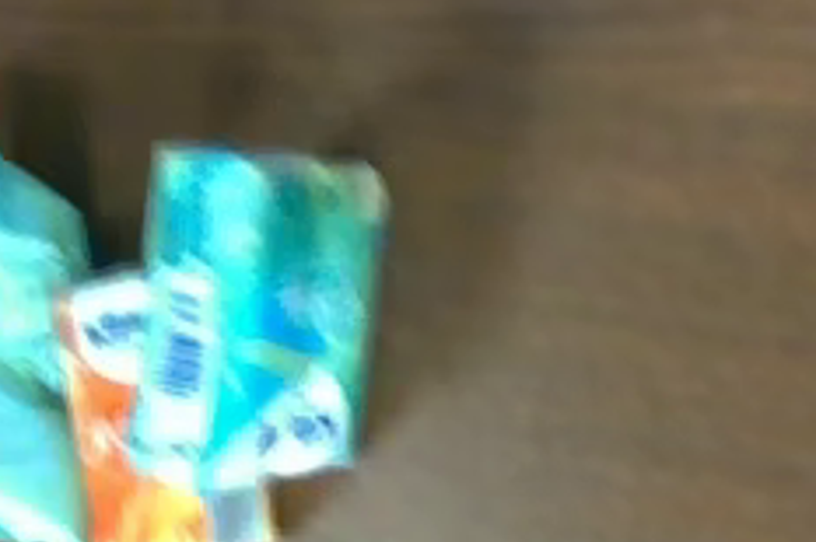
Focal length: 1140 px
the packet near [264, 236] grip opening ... 0.05 meters
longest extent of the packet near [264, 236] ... 0.07 meters
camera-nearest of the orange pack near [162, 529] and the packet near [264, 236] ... the packet
